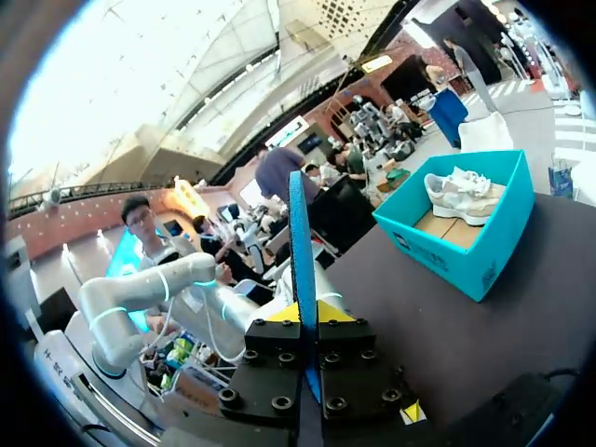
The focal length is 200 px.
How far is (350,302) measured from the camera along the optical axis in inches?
21.67

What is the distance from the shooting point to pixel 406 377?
0.246 m

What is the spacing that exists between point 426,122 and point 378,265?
5731mm

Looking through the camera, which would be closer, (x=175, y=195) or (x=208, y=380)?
(x=208, y=380)

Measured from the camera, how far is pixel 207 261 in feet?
1.879

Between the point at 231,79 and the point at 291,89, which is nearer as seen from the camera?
the point at 231,79

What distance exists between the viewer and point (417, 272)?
43.9cm

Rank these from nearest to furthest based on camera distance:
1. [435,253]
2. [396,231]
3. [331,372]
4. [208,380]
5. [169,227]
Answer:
[331,372] < [435,253] < [396,231] < [208,380] < [169,227]

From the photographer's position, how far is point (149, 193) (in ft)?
11.045

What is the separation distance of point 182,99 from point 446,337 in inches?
237.49

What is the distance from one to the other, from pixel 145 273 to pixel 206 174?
7585 millimetres

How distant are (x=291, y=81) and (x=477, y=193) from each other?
691.2cm

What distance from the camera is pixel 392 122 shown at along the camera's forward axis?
3638 millimetres

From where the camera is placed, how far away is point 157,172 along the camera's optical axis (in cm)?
443.0

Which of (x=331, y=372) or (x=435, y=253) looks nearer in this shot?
(x=331, y=372)

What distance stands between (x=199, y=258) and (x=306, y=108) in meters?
7.322

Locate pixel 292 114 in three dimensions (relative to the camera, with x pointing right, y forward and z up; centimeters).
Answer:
(-66.7, 635.2, 425.7)

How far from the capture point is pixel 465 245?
0.358 meters

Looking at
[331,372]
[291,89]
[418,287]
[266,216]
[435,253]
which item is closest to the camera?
[331,372]

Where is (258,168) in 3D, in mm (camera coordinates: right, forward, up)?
(-550, 1937, 640)

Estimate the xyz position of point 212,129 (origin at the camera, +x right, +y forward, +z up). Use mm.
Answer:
(-3283, 5367, 3322)

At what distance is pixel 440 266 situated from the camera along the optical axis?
0.331 meters

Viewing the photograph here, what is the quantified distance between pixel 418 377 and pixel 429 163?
60.1 centimetres
